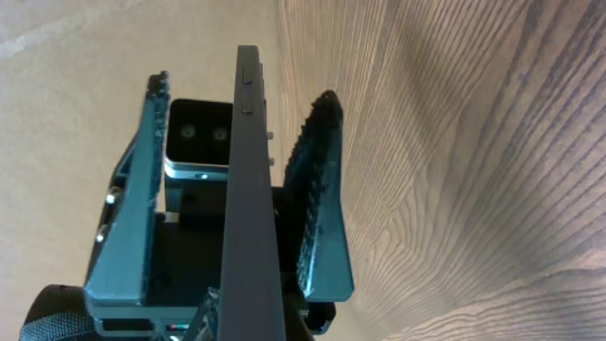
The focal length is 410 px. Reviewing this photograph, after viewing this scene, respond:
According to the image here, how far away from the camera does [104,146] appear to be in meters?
0.50

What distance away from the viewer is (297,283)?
16.7 centimetres

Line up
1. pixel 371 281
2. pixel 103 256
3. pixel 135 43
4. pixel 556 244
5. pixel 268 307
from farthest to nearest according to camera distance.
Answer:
pixel 371 281
pixel 135 43
pixel 556 244
pixel 103 256
pixel 268 307

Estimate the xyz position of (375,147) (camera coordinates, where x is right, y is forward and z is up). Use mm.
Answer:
(77, 452, 25)

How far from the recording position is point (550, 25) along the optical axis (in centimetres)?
22.6

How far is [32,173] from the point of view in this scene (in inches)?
18.30

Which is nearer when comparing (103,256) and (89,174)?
(103,256)

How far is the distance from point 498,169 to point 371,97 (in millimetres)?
139

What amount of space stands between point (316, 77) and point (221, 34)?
0.401 ft

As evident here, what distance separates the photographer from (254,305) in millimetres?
70

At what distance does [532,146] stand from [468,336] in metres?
0.31

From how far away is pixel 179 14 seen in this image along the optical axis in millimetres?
415

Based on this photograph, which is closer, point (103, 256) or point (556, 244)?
point (103, 256)

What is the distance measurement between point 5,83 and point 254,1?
273 millimetres

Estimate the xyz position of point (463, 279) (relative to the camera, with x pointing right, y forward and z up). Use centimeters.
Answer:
(16.4, 44.0, -11.3)

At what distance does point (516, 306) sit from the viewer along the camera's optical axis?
0.39 meters

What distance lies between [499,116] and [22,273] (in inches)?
27.97

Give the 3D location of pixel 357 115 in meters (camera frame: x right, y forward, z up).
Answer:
(0.058, 0.449, 0.060)

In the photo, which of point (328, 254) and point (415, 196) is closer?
point (328, 254)

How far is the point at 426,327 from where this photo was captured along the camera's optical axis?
23.50 inches

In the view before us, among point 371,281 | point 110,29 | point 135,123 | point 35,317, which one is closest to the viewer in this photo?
point 35,317

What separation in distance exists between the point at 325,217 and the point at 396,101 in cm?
24.5

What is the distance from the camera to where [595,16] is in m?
0.21
